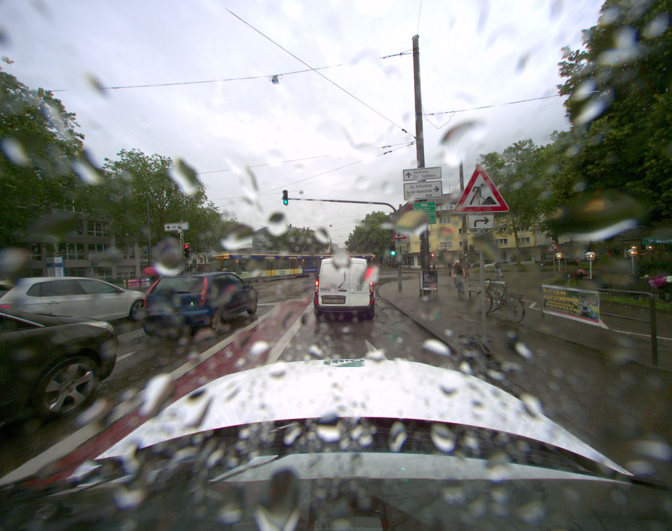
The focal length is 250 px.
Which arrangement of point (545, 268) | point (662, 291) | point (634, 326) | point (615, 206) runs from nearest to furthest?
point (634, 326)
point (662, 291)
point (615, 206)
point (545, 268)

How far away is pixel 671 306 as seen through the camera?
345 inches

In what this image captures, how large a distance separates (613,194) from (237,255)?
27.6 m

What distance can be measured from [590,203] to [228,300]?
2091 cm

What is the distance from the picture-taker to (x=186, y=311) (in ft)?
18.0

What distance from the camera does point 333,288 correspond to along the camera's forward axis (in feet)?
22.9

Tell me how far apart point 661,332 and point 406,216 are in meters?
8.37

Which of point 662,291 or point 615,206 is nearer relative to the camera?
point 662,291

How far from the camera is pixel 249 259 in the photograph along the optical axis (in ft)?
94.1

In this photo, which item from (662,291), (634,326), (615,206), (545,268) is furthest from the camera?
(545,268)

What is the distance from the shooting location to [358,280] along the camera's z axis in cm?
695

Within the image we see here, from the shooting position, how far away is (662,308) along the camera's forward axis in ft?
29.7

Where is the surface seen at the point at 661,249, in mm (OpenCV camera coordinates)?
(25239, -1167, 19761)

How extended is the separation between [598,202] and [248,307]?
22157 mm

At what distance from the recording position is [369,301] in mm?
6940

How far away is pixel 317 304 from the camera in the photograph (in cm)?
693

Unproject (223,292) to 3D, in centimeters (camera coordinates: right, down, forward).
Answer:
(-290, 70, 621)

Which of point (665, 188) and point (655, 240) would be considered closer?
point (655, 240)

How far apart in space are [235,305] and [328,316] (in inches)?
101

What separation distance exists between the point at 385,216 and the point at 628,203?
1394 centimetres

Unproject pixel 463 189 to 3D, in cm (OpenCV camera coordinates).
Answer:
(187, -112, 383)

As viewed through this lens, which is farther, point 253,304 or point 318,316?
point 253,304

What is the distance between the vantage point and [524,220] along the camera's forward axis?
34.8 m
